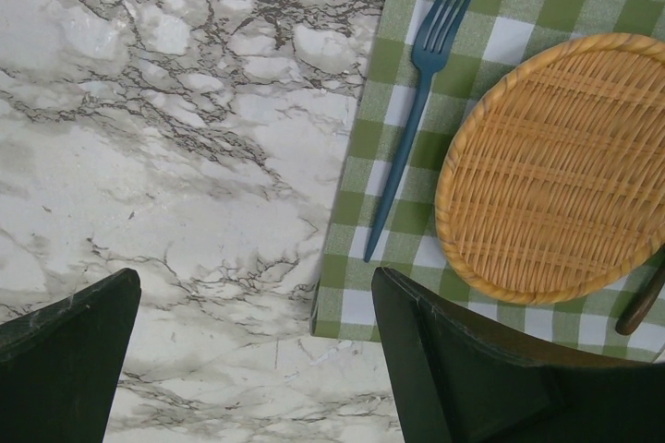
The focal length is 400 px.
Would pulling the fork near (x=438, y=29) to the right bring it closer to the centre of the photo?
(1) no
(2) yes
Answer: (1) no
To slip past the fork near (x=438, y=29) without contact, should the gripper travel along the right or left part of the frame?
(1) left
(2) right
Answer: (1) left
